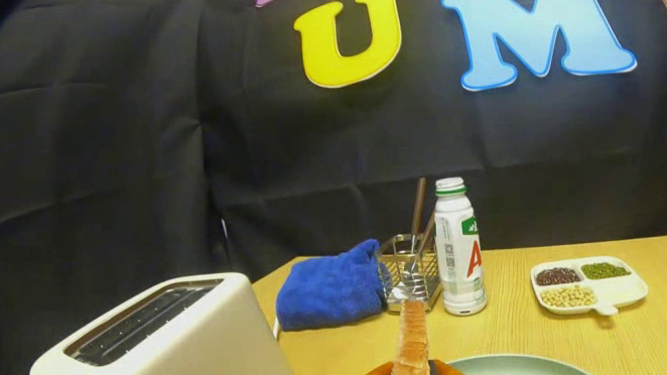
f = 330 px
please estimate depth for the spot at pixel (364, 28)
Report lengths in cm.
72.3 centimeters
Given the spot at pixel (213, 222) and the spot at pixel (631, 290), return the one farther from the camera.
the spot at pixel (213, 222)
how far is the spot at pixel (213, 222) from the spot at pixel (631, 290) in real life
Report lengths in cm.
114.4 centimeters
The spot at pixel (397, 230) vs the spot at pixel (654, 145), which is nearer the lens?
the spot at pixel (654, 145)
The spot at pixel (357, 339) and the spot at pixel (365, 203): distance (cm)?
43.1 centimeters
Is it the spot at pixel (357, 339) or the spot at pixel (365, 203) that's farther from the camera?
the spot at pixel (365, 203)
